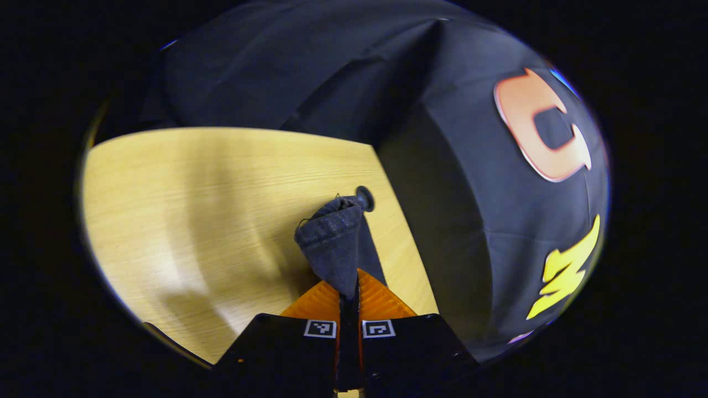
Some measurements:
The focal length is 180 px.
From the camera's viewpoint, is pixel x=391, y=153 closer in than pixel x=481, y=99? (Y/N)
N.

Please tell me the depth of pixel x=378, y=321 as seen from the camera.
About 67 millimetres.

What depth does the camera see pixel x=454, y=101 at?
About 259 millimetres.

